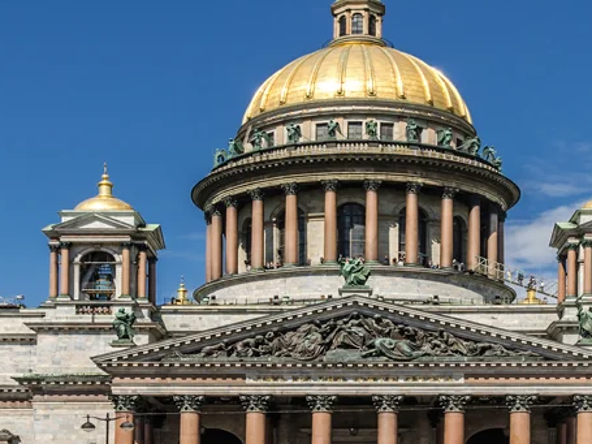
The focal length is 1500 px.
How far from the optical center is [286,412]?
69.7 metres

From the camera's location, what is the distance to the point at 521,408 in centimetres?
6679

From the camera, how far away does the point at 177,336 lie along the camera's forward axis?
236ft

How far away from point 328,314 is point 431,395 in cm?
588

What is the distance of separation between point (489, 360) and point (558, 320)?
7.55m

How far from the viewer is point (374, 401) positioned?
67433 millimetres

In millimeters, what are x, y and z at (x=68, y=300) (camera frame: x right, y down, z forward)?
(-11180, 3840, 74160)

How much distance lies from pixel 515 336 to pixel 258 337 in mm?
11598

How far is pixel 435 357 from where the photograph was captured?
220 ft

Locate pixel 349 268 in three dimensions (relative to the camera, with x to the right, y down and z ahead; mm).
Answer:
(2488, 2184, 69713)

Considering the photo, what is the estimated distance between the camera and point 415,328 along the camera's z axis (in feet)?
222

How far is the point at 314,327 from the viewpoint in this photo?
67.9m

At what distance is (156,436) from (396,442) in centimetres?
1304

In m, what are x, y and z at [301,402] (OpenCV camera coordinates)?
(0.24, 8.31, 68.88)

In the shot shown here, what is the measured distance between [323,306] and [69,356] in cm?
1384

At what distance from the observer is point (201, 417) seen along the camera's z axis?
231ft

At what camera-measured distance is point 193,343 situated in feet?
222

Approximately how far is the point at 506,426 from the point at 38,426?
22524 mm
